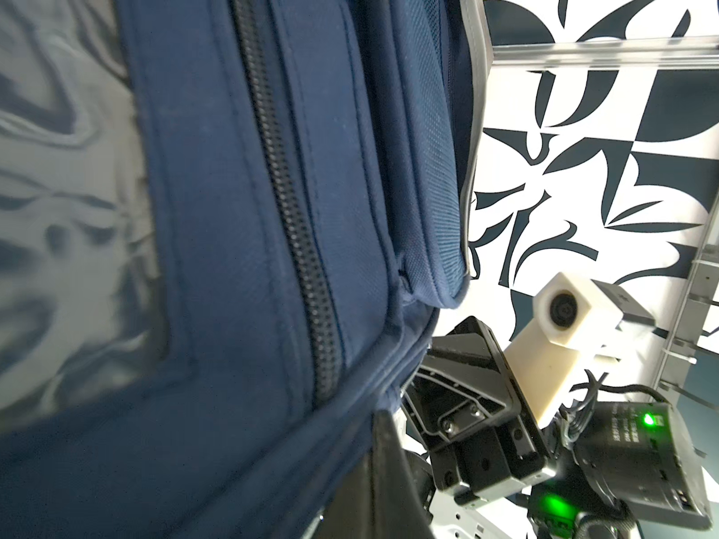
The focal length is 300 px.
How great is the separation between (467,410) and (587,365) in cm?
6.8

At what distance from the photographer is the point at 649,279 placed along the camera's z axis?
1.836ft

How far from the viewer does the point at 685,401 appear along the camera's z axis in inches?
20.75

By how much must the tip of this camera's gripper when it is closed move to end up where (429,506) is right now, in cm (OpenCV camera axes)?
(9.3, 24.6, 31.3)

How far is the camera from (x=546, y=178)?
0.65 m

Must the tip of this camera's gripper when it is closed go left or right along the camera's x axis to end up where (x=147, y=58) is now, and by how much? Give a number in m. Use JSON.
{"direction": "left", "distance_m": 0.040}

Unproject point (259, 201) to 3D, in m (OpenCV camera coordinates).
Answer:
(-0.020, -0.013, 0.061)

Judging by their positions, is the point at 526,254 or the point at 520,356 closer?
the point at 520,356

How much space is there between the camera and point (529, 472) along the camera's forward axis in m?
0.17

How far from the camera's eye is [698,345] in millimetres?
514

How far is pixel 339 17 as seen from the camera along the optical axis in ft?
0.24

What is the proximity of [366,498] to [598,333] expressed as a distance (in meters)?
0.15

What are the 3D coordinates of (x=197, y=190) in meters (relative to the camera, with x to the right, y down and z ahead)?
(-0.031, -0.014, 0.058)

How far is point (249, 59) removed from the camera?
6.0cm

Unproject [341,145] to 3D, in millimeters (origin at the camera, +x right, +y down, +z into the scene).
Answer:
(-4, -29, 74)

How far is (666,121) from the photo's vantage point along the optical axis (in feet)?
1.78

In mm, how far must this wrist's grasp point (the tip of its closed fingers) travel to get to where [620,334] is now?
141

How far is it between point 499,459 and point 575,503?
110mm

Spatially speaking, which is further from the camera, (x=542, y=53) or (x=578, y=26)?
(x=542, y=53)

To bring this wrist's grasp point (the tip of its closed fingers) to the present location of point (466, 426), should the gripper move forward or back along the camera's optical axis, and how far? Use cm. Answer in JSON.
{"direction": "forward", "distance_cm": 8.4}

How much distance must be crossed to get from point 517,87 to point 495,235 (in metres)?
0.32

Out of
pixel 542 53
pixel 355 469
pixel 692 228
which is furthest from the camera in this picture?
pixel 542 53

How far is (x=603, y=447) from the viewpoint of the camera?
0.19 meters

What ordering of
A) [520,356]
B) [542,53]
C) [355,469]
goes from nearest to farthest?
[355,469], [520,356], [542,53]

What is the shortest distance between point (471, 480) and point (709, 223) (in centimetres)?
66.8

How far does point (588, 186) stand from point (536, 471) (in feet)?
2.10

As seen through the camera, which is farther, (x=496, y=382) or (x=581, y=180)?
(x=581, y=180)
